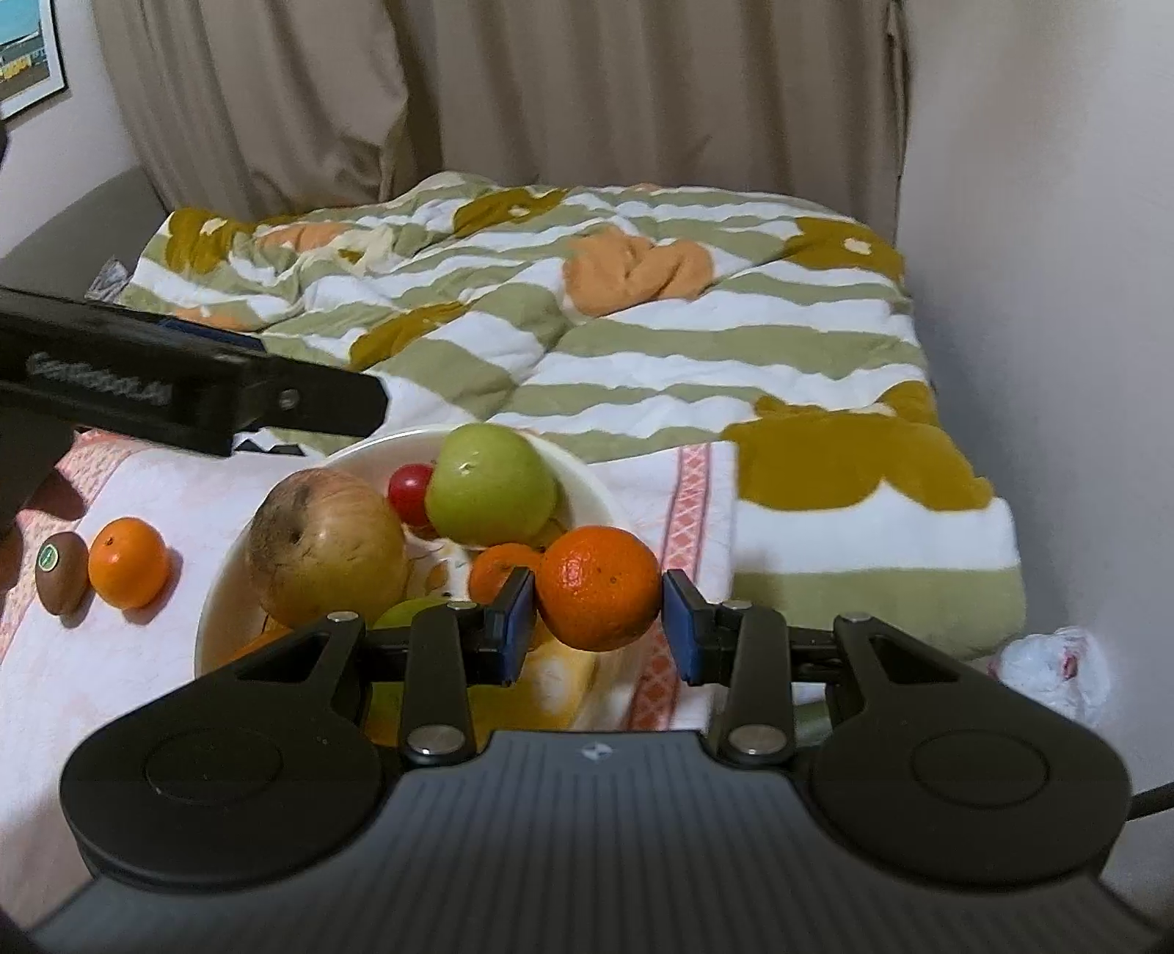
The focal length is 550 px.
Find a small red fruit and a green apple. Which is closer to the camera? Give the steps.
Small red fruit: pixel (409, 489), depth ≈ 24.9 cm
Green apple: pixel (489, 494), depth ≈ 21.5 cm
Compare the depths: 21.5 < 24.9
Closer to the camera: green apple
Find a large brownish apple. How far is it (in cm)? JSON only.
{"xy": [326, 551], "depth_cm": 18.4}
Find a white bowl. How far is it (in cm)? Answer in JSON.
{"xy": [214, 595], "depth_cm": 20.4}
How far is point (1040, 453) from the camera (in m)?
0.519
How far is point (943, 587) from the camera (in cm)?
30.8
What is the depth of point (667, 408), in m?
0.515
